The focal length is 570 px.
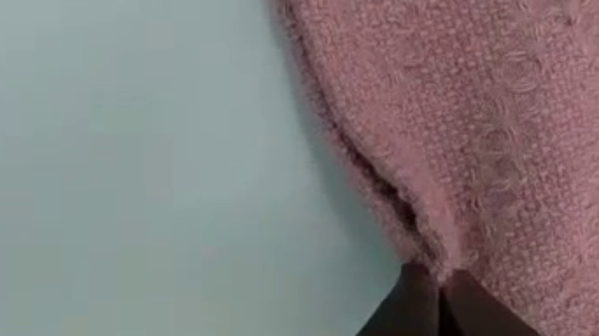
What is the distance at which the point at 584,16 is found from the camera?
12.3 centimetres

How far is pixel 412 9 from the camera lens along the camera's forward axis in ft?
0.395

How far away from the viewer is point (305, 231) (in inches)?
4.86

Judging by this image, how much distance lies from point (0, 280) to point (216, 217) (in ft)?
0.138

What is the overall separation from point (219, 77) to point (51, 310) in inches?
2.25

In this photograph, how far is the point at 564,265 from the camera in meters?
0.125

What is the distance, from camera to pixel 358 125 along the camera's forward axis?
4.66 inches

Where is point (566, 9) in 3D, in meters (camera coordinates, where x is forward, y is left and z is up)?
(0.122, -0.060, 0.035)

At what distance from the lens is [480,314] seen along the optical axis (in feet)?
0.259

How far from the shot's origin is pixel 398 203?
0.396ft

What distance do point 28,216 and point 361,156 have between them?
67 millimetres

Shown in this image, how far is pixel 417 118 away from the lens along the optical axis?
0.121 metres

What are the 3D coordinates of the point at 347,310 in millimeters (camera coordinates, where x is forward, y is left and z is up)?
(125, -11, -32)

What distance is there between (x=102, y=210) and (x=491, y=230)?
8.2 cm

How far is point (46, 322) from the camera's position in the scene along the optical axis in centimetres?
11.7

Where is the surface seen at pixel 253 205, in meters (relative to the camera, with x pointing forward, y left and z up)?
(0.122, 0.009, -0.008)

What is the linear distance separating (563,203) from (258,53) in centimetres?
7.6

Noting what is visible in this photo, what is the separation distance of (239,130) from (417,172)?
0.039 m
